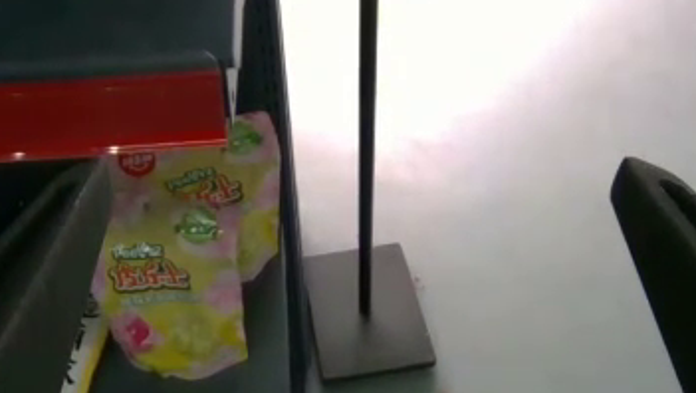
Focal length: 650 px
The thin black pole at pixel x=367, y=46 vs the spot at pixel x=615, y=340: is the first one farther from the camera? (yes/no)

no

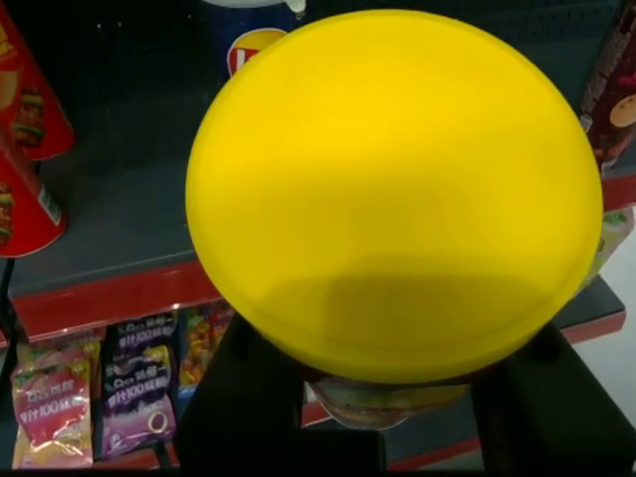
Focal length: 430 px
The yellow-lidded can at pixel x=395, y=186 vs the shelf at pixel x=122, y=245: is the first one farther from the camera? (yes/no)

no

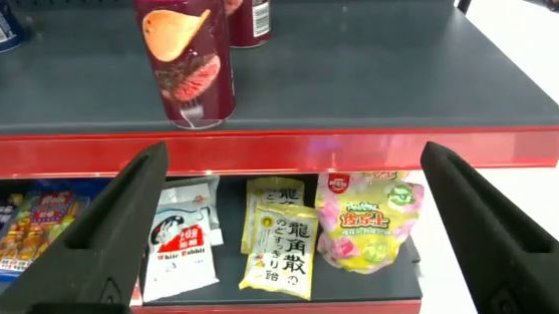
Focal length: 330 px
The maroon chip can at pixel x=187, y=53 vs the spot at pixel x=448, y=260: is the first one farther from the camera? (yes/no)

no

